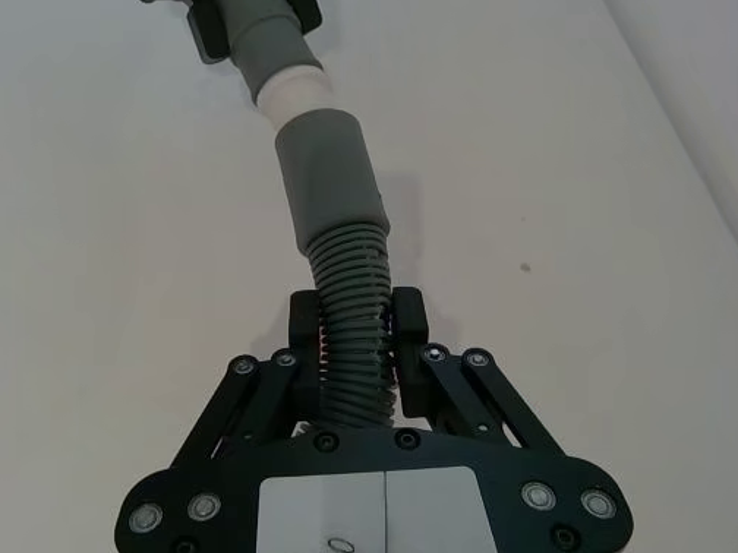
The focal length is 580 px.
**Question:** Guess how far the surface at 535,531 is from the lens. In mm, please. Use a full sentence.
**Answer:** The depth of the surface at 535,531 is 103 millimetres.

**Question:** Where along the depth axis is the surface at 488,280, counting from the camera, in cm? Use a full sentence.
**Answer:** The distance from the camera to the surface at 488,280 is 28.8 centimetres.

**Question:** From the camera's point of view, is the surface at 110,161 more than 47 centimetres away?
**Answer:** no

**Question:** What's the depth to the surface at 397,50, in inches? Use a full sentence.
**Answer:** Looking through the camera, the surface at 397,50 is about 12.6 inches away.

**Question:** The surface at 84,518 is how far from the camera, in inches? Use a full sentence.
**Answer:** From the lens, the surface at 84,518 is about 8.4 inches away.

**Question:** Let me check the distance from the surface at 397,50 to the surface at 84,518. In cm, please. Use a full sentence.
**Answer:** Measured in 3D, the distance from the surface at 397,50 to the surface at 84,518 is 27.2 centimetres.

